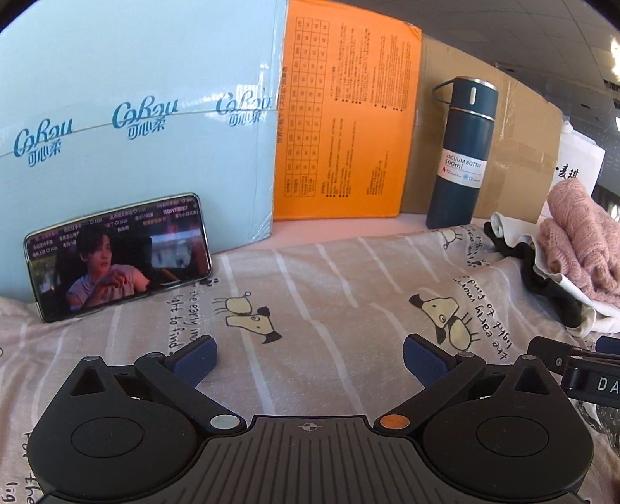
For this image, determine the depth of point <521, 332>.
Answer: Approx. 18.8 centimeters
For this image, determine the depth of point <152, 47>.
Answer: Approx. 14.6 centimeters
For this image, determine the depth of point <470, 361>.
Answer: Approx. 8.6 centimeters
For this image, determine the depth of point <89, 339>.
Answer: Approx. 14.9 centimeters
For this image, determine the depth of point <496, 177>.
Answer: Approx. 42.6 centimeters
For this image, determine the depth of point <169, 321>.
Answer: Approx. 17.6 centimeters
